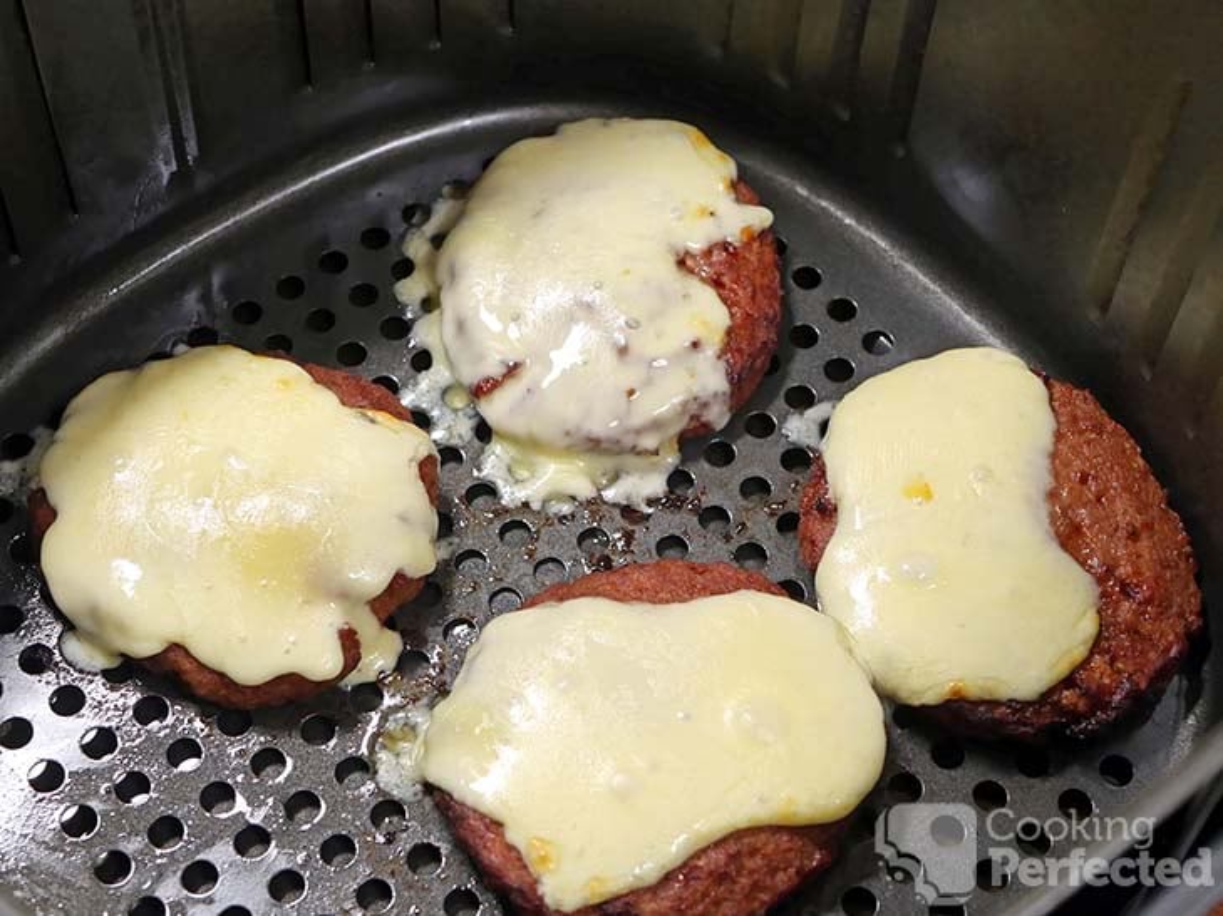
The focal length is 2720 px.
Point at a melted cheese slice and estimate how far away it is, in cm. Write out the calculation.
Location: (232, 518)
Edges: (47, 494), (433, 541)
Size in the image = √((433 - 47)² + (541 - 494)²) = 389 px
True size ≈ 9.0 cm
Distance from the camera = focal length × true size / size in the image = 2720 × 9.0 / 389 = 62.9 cm
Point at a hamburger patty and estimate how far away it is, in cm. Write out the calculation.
Location: (347, 635)
Edges: (196, 695), (407, 414)
Size in the image = √((407 - 196)² + (695 - 414)²) = 351 px
True size ≈ 8.0 cm
Distance from the camera = focal length × true size / size in the image = 2720 × 8.0 / 351 = 62.0 cm
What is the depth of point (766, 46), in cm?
71.3
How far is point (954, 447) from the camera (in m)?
0.64
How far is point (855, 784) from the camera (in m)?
0.60
